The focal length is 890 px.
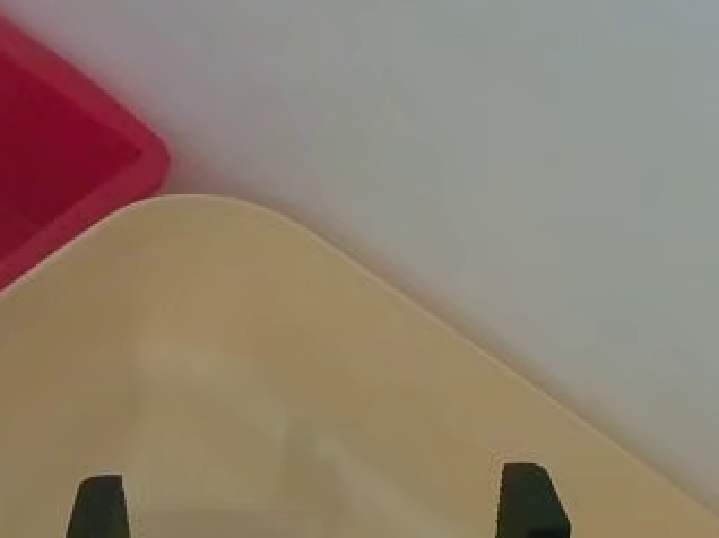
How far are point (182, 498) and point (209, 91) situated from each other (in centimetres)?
14.7

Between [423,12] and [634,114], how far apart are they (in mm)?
69

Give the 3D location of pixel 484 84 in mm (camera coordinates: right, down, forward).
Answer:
(37, -56, 277)

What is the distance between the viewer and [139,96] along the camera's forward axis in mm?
340

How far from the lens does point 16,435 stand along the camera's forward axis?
0.26 metres

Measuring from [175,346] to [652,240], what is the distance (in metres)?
0.16

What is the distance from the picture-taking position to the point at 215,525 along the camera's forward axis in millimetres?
283

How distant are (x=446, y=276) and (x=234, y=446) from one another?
9.5cm

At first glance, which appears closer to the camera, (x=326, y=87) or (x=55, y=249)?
(x=55, y=249)

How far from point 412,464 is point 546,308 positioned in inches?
2.71

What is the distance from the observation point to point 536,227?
293mm

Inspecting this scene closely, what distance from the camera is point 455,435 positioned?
286mm

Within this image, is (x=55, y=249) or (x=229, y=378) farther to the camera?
(x=229, y=378)

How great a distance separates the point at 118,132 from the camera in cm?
29.4

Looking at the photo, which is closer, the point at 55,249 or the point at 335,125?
the point at 55,249

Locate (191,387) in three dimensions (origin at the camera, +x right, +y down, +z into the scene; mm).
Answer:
(-59, 41, 303)

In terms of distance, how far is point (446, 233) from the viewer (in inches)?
12.19

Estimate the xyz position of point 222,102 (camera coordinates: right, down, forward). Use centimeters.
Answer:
(-5.1, -6.1, 32.6)

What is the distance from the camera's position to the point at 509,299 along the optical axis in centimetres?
31.0

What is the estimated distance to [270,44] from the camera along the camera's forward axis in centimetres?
30.7

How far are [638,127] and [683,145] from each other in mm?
13
